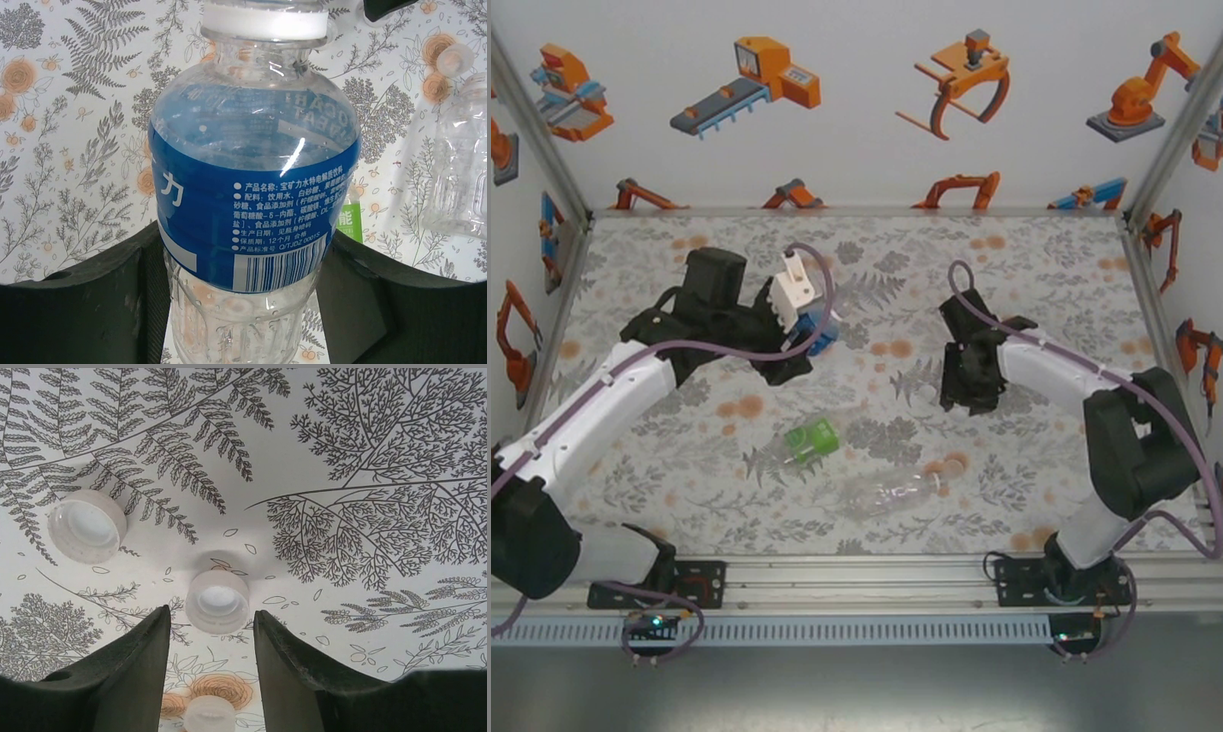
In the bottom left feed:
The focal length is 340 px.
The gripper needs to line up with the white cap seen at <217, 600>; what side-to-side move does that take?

Should be 0.3 cm to the right.

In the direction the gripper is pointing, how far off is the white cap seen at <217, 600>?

The white cap seen at <217, 600>: 1.6 cm.

